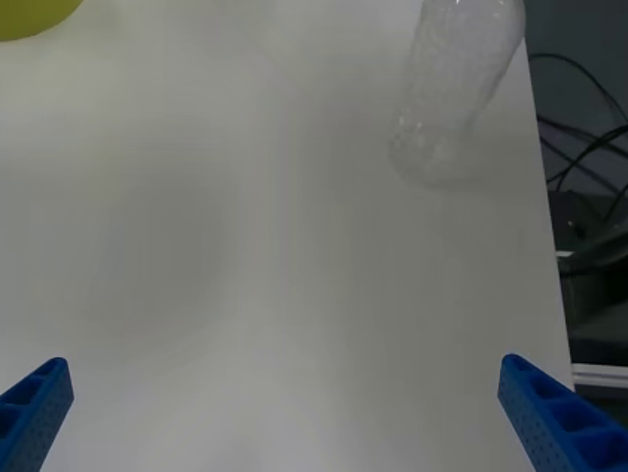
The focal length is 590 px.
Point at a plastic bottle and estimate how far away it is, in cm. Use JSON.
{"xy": [463, 36], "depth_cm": 35.2}
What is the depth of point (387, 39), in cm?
56.6
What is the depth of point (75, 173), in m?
0.48
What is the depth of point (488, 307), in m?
0.43
